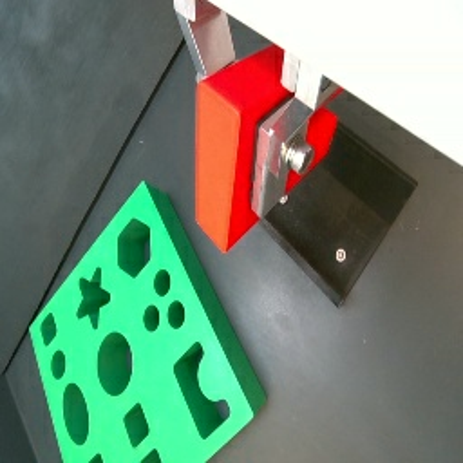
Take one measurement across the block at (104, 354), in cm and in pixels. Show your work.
True size: about 24.3 cm
Opposite edges: (43, 385), (217, 300)
Size in pixels = sqrt((217 - 43)^2 + (385 - 300)^2) = 194 px
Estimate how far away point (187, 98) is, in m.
0.390
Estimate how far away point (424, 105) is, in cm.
6.4
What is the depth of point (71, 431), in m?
0.339
